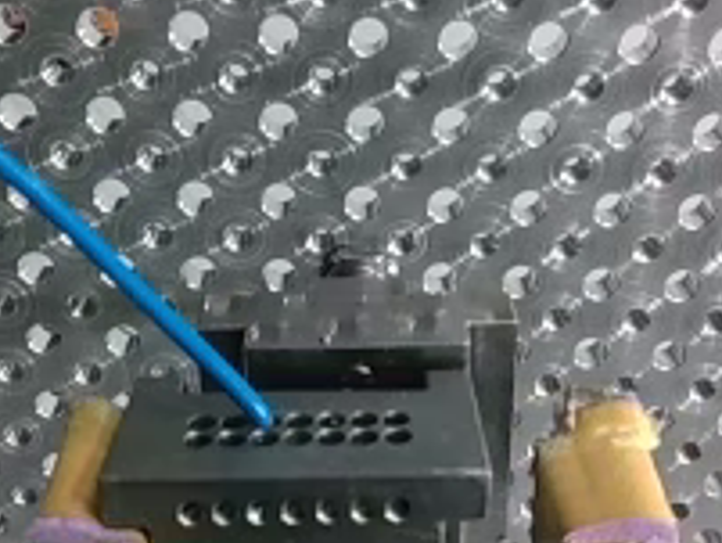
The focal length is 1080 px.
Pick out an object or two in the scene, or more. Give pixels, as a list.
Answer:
- black connector (299,451)
- grey metal holder (490,361)

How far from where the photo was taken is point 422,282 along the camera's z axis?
0.28m

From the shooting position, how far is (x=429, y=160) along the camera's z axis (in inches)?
10.28

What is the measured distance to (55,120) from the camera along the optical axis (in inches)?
10.03

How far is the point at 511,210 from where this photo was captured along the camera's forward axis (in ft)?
0.88

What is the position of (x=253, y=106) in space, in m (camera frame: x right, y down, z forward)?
(-0.025, -0.039, 0.255)

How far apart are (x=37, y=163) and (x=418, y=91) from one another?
9.3 cm

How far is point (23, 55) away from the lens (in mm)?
248

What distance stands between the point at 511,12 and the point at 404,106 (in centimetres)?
3.2

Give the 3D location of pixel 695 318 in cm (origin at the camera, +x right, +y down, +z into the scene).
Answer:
(8.6, 1.2, 28.0)

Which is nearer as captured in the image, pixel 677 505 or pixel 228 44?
pixel 228 44

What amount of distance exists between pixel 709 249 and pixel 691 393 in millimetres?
42

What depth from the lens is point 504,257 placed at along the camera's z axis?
0.27m

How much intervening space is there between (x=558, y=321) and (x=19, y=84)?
14.5 centimetres

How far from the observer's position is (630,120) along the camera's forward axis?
0.26m

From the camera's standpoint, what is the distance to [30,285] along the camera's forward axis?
274mm
